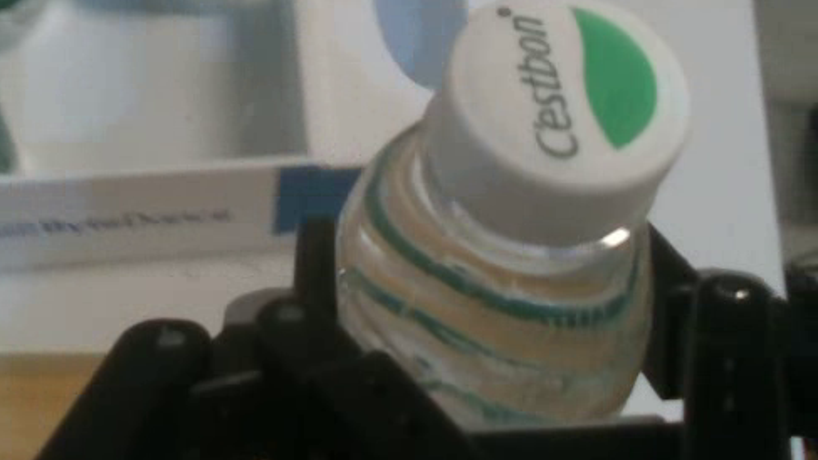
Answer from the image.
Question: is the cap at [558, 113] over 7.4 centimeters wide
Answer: no

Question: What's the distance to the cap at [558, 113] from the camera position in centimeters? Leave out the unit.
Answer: 14

